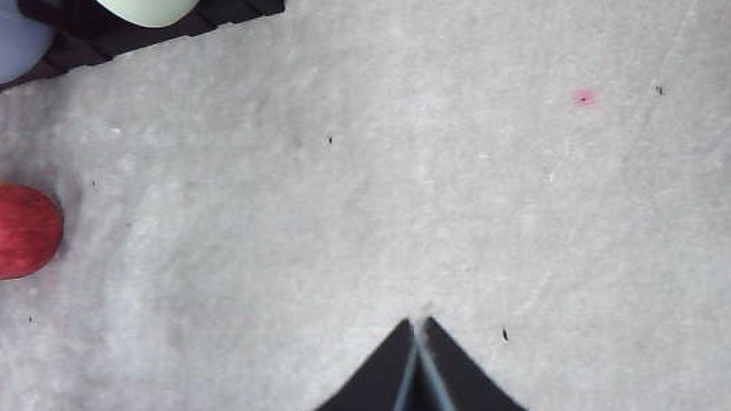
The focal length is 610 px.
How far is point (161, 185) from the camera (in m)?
0.450
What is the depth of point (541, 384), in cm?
32.1
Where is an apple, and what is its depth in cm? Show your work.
Pixel: (12, 232)
Opposite edges: (18, 185), (18, 277)
Size in the image = 277 − 185 = 92 px
Real size ≈ 6.9 cm
Distance = focal length × real size ÷ size in the image = 610 × 6.9 ÷ 92 = 45.8 cm
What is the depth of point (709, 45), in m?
0.306
